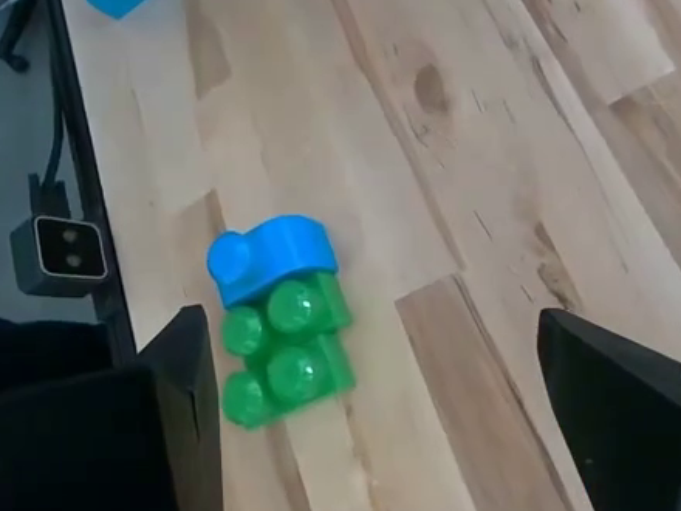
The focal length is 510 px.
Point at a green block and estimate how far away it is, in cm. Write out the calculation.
Pixel: (279, 329)
Opposite edges: (260, 297), (305, 404)
Size in pixels = √((305 - 260)² + (404 - 297)²) = 116 px
Physical size ≈ 6.0 cm
Distance from the camera = focal length · physical size / size in pixels = 510 · 6.0 / 116 = 26.4 cm
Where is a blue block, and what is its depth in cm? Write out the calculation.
Pixel: (282, 250)
Opposite edges: (211, 275), (328, 236)
Size in pixels = √((328 - 211)² + (275 - 236)²) = 123 px
Physical size ≈ 6.5 cm
Distance from the camera = focal length · physical size / size in pixels = 510 · 6.5 / 123 = 27.0 cm
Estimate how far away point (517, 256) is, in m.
0.253
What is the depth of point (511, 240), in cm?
25.5
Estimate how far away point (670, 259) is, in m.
0.227
